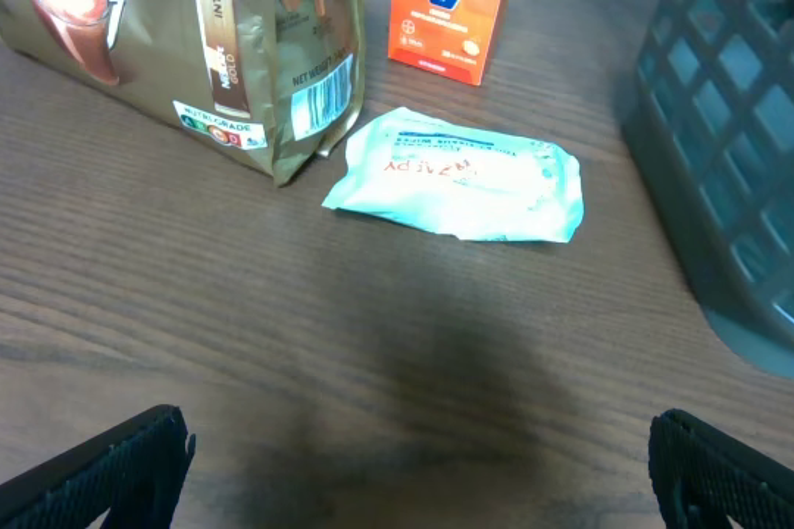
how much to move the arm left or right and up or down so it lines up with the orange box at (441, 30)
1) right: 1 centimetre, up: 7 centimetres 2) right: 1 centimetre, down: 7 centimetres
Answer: 1) right: 1 centimetre, up: 7 centimetres
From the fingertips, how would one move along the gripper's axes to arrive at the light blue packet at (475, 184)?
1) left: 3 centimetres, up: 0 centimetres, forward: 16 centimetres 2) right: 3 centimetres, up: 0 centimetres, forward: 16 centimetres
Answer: 2) right: 3 centimetres, up: 0 centimetres, forward: 16 centimetres
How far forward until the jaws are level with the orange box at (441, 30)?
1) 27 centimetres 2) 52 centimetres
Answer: 1) 27 centimetres
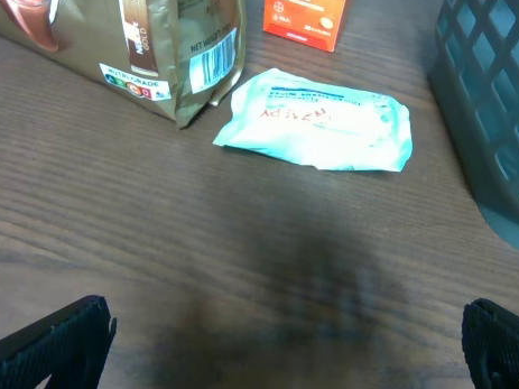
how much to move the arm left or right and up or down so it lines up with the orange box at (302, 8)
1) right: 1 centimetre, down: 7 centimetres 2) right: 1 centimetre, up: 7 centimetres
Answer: 2) right: 1 centimetre, up: 7 centimetres
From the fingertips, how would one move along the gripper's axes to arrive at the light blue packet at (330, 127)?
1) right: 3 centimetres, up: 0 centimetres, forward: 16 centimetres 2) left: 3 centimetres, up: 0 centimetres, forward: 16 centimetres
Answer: 1) right: 3 centimetres, up: 0 centimetres, forward: 16 centimetres
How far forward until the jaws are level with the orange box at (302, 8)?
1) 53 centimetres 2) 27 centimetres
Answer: 2) 27 centimetres
